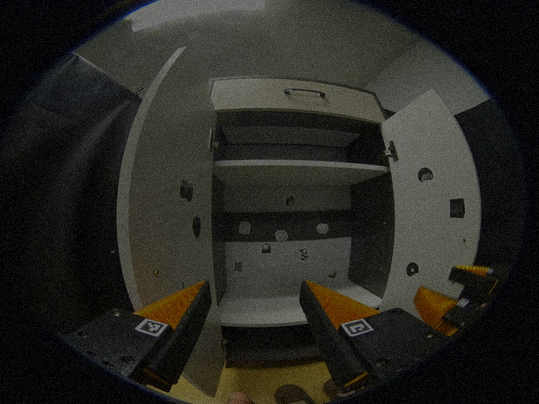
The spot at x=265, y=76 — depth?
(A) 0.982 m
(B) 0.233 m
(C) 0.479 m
(C)
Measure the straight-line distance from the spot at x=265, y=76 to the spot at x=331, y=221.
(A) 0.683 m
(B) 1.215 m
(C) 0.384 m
(A)
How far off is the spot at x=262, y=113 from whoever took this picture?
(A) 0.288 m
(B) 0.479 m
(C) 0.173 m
(B)
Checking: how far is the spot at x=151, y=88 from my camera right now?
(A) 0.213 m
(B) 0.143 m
(B)
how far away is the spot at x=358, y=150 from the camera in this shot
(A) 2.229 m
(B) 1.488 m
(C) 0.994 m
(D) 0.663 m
(D)
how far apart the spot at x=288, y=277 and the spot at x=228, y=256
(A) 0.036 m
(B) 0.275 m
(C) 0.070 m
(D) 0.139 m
(B)
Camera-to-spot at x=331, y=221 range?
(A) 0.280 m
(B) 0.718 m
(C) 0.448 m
(B)
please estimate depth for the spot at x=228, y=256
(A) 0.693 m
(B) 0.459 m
(A)
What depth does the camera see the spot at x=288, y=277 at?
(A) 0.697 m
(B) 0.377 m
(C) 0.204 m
(A)
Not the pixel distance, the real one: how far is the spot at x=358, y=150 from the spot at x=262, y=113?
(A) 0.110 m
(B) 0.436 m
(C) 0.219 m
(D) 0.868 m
(B)
